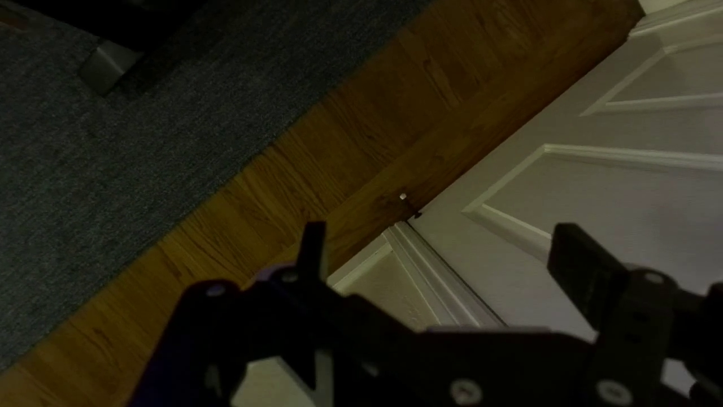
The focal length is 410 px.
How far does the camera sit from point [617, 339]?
8.5 cm.
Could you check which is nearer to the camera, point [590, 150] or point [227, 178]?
Point [590, 150].
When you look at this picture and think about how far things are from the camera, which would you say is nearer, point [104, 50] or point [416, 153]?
Point [104, 50].
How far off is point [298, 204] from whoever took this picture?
115.7 cm.
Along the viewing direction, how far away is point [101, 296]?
113.4 cm.
